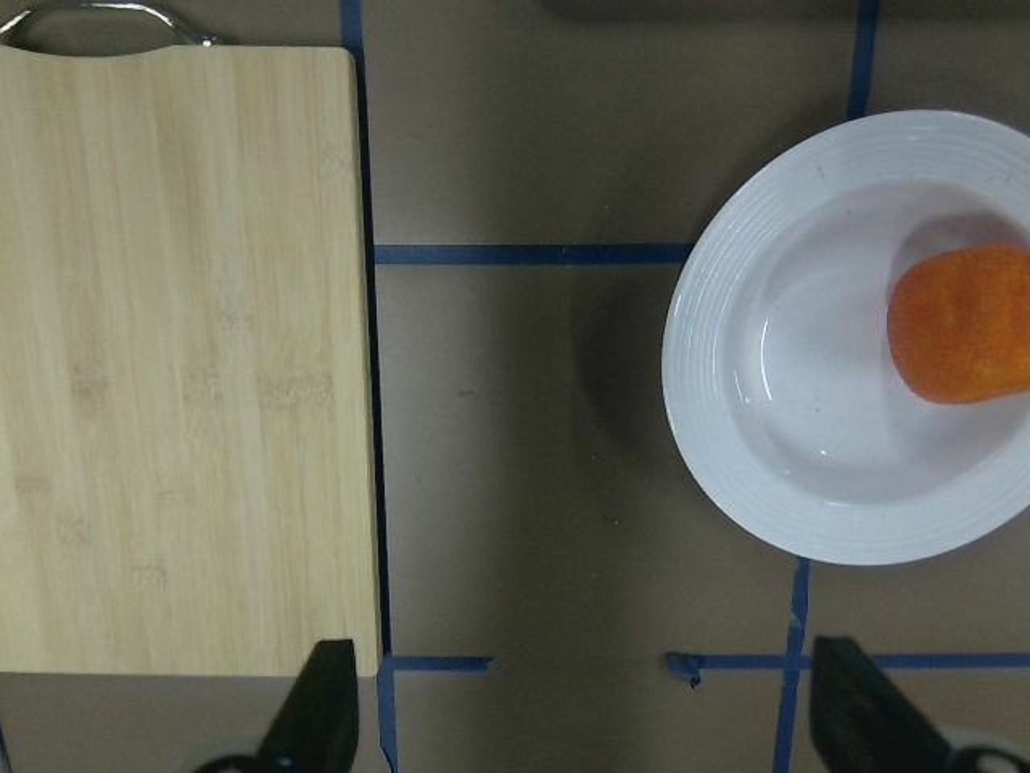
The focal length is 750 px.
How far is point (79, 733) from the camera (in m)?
0.446
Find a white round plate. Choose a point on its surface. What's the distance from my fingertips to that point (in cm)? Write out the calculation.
Where the fingertips would meet: pixel (577, 657), depth ≈ 16.0 cm
White round plate: pixel (802, 434), depth ≈ 39.2 cm
Ahead = object depth - fingertip depth = 39.2 - 16.0 = 23.2 cm
Right of the fingertips ≈ 13.6 cm
Down from the fingertips ≈ -3.4 cm
Total distance = sqrt(ahead^2 + right^2 + down^2) = sqrt(23.2^2 + 13.6^2 + (-3.4)^2) = 27.1 cm
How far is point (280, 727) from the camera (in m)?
0.116
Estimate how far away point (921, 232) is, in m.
0.361
